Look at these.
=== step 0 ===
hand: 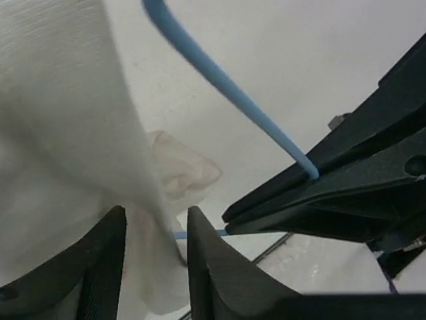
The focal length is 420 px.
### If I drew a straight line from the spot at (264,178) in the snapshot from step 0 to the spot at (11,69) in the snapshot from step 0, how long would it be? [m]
0.417 meters.

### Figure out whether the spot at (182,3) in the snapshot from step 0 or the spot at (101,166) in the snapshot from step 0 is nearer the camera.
The spot at (101,166) in the snapshot from step 0.

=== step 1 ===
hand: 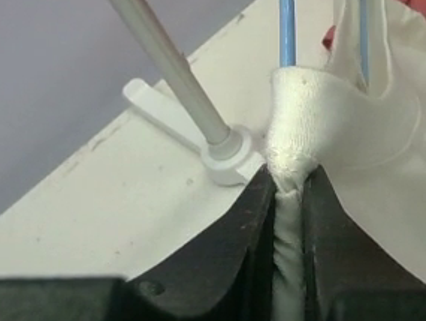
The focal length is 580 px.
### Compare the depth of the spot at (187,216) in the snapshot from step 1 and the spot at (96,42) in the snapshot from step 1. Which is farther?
The spot at (96,42) in the snapshot from step 1.

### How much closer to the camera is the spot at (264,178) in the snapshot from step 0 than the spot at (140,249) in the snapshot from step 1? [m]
0.091 meters.

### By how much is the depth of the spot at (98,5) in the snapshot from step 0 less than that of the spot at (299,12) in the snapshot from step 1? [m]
0.583 meters.

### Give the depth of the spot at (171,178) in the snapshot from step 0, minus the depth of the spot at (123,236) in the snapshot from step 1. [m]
-0.152 meters.

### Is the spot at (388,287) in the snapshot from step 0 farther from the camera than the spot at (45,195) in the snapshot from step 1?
No.

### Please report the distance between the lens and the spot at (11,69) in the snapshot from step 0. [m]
0.120 meters.

